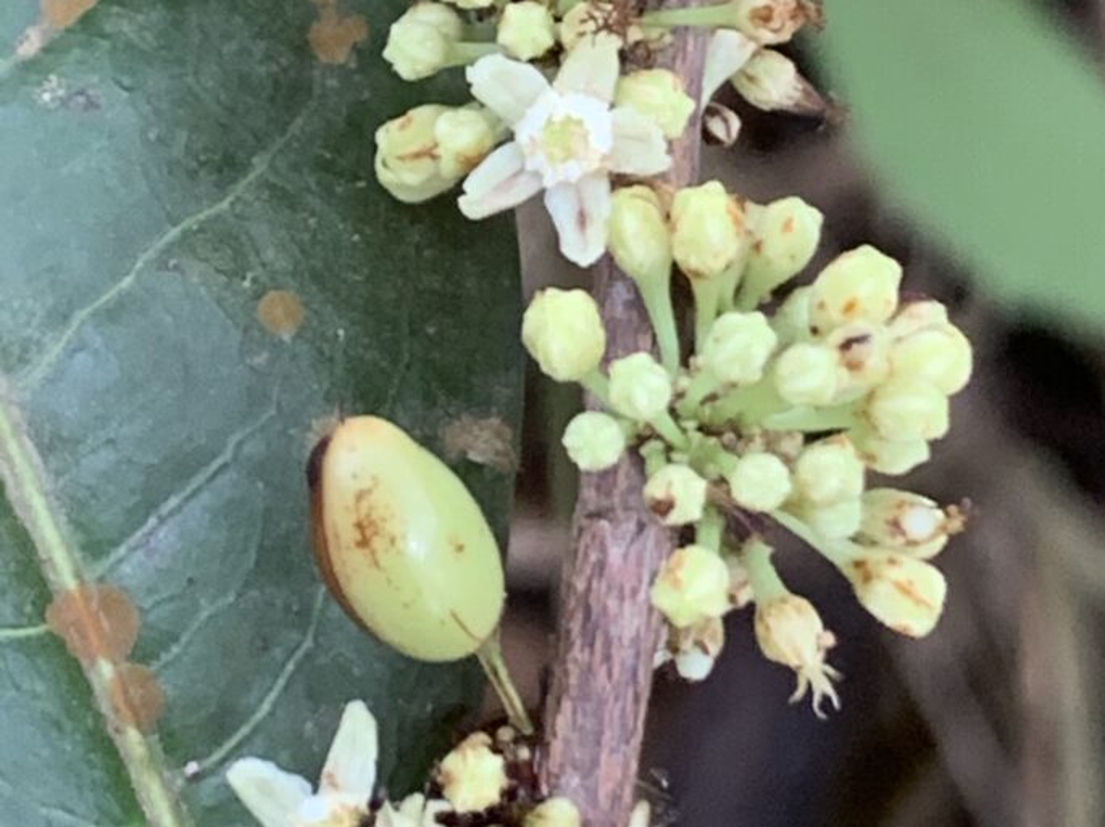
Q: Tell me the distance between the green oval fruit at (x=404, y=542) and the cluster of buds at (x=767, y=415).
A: Estimated: 1.4 centimeters.
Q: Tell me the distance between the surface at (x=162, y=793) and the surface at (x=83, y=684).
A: Estimated: 0.6 centimeters.
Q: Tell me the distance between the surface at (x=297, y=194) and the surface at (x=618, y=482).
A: Estimated: 2.2 centimeters.
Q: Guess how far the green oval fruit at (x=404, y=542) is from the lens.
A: Somewhere near 11.5 centimeters.
